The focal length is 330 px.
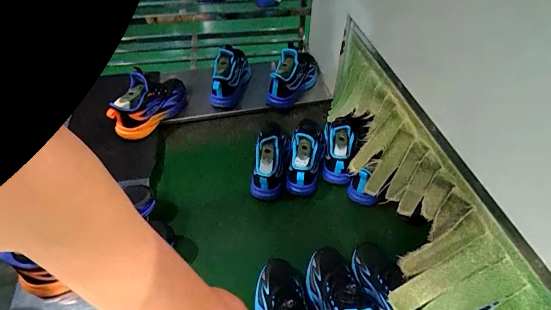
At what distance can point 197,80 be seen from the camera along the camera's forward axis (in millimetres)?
1362

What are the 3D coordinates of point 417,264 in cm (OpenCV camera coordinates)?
(23.5, 18.2, 55.5)

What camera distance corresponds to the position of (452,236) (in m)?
0.55

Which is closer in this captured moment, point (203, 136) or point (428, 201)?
point (428, 201)

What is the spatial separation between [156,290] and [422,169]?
524 millimetres

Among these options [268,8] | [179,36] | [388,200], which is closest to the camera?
[388,200]

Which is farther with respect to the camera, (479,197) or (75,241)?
(479,197)

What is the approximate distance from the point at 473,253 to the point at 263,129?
0.58 meters

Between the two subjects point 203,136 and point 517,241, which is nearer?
point 517,241

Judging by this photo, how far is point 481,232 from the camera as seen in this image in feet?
1.66

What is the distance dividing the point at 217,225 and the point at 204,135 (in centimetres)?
24.4

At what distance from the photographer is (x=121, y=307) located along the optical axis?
0.823 ft

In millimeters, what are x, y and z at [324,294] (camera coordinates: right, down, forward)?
(90, 254, 613)

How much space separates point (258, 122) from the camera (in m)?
0.93

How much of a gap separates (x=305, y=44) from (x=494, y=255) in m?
1.10

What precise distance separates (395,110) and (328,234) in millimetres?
307

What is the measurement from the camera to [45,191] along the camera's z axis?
217mm

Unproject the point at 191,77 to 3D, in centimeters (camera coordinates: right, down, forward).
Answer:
(-34.7, -31.7, 137.6)

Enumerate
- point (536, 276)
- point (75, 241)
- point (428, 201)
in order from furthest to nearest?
point (428, 201) → point (536, 276) → point (75, 241)

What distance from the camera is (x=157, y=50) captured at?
1438mm

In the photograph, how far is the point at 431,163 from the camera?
60.4cm

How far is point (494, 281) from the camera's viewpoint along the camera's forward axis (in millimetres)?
474

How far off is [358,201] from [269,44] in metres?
0.77
